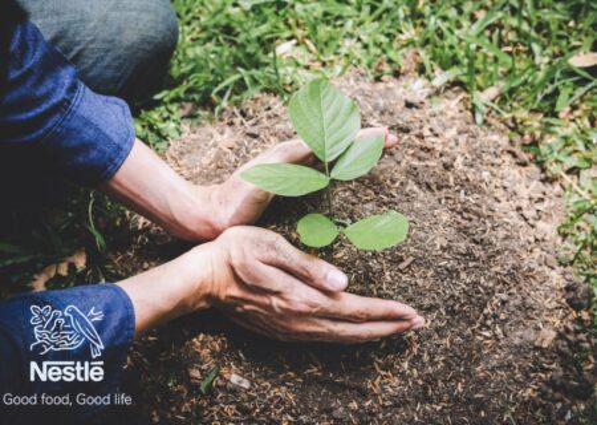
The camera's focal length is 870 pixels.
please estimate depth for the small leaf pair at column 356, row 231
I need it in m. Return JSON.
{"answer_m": 0.736}
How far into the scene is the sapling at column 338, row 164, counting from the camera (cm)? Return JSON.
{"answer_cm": 76.8}
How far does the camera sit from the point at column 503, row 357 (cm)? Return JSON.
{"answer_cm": 81.6}
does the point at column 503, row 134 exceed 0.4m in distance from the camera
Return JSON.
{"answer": true}
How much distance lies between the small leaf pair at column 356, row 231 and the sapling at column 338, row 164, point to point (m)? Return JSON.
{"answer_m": 0.068}
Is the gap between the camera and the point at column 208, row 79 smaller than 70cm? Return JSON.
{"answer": false}
